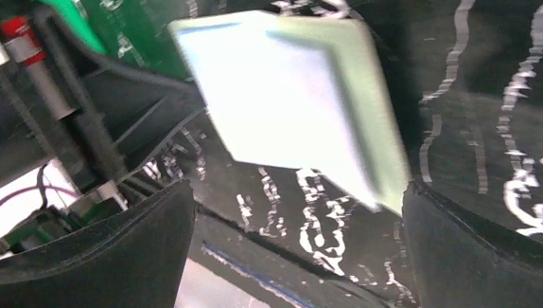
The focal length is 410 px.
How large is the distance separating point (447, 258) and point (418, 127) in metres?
0.105

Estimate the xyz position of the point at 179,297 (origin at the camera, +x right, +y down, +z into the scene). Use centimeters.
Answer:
(-16.2, 25.2, 75.2)

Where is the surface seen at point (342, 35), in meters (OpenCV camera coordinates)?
(0.033, -0.054, 0.183)

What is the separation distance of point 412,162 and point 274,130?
0.083m

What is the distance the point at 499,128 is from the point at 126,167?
19.5 cm

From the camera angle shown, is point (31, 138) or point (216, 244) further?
point (216, 244)

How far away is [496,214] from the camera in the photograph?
0.197 m

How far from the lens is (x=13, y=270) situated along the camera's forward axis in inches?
2.81

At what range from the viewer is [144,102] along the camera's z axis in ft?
0.802

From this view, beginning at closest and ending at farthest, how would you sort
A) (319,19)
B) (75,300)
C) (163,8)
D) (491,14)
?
(75,300) < (491,14) < (319,19) < (163,8)

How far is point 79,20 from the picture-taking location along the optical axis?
32.8 cm

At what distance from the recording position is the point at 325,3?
0.182 metres

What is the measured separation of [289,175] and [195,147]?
0.101m

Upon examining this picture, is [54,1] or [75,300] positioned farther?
[54,1]

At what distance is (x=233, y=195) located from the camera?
36.5 cm

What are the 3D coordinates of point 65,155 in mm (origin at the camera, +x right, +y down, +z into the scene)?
(-97, 1, 202)

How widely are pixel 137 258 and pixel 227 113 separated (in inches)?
6.93

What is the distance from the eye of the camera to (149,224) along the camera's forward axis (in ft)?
0.353

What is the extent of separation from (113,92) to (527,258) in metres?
0.209

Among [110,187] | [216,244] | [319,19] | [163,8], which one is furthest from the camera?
[216,244]

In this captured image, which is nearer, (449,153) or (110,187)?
(449,153)

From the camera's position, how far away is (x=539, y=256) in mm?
77

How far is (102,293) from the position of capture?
84mm
